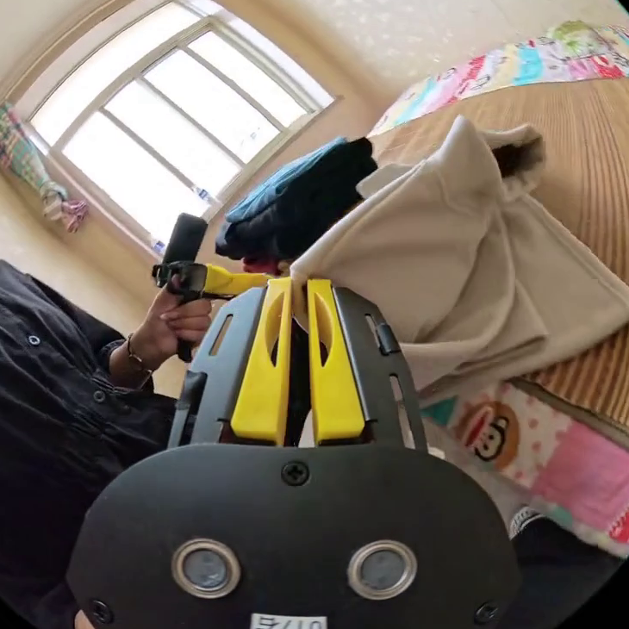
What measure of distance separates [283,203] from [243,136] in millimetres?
1616

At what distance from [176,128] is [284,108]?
37.05 inches

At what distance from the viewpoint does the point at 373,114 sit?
164.0 centimetres

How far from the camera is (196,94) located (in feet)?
4.212

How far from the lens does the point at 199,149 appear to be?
1.497 metres

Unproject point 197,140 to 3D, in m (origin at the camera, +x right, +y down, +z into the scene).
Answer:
(-0.920, -1.370, 1.462)

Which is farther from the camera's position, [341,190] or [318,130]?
[318,130]

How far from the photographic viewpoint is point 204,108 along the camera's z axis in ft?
4.479

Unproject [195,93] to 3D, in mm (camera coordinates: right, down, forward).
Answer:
(-949, -1778, 1277)

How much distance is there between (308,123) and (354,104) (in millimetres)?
480

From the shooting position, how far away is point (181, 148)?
1439 mm

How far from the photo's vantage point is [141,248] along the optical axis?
5.052 ft

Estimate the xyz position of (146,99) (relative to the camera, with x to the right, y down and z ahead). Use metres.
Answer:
(-1.343, -1.715, 1.142)

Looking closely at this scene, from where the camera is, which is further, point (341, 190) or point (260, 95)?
point (260, 95)

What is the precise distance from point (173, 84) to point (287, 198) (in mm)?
1983

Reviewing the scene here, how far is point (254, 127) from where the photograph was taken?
5.176ft

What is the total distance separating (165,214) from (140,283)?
59.7 centimetres

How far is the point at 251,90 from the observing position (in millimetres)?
1424

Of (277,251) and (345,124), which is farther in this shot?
(345,124)

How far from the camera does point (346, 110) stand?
5.140 feet

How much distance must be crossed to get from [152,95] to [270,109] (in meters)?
1.048
